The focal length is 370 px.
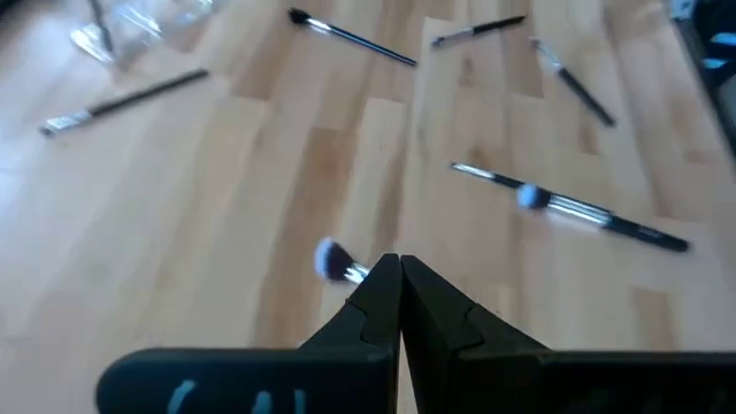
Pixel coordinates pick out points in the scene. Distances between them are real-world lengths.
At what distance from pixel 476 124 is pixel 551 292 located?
163 mm

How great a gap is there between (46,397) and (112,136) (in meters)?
0.192

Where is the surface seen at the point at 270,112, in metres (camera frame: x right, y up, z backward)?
(-0.089, 0.088, -0.330)

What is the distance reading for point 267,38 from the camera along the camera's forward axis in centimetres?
37.8

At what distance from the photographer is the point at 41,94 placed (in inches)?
12.38

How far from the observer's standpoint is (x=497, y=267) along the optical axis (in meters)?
0.276

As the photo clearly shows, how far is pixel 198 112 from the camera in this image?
12.68 inches

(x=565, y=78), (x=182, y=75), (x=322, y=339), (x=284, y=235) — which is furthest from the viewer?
(x=565, y=78)

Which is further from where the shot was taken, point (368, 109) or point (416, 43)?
point (416, 43)

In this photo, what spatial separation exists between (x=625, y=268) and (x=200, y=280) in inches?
12.34

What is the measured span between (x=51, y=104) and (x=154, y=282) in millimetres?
197

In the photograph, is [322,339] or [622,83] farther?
[622,83]

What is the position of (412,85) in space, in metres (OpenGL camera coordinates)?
(0.041, 0.123, -0.365)

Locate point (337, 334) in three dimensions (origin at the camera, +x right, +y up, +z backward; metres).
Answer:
(-0.005, -0.020, -0.061)

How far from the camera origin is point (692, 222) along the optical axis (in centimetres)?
31.3

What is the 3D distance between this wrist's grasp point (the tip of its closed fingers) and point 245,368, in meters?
0.079

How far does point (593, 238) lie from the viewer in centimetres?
29.6

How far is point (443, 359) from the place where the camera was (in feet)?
0.215

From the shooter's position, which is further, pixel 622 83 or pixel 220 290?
pixel 622 83

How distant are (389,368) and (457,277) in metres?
0.244

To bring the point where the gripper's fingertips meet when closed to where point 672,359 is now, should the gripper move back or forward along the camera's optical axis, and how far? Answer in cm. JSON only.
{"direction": "back", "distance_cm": 7.4}

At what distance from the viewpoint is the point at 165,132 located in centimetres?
30.8

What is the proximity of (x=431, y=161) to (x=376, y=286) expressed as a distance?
250 millimetres

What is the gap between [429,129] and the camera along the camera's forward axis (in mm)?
339

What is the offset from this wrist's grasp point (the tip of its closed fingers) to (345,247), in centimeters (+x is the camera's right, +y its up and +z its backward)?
(-2.8, -0.8, -16.3)

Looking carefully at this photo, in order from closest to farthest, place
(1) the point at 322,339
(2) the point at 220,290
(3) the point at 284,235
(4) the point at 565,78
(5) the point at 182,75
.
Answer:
(1) the point at 322,339, (2) the point at 220,290, (3) the point at 284,235, (5) the point at 182,75, (4) the point at 565,78

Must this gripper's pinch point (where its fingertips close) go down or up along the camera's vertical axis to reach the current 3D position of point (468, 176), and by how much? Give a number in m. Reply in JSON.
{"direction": "up", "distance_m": 0.048}
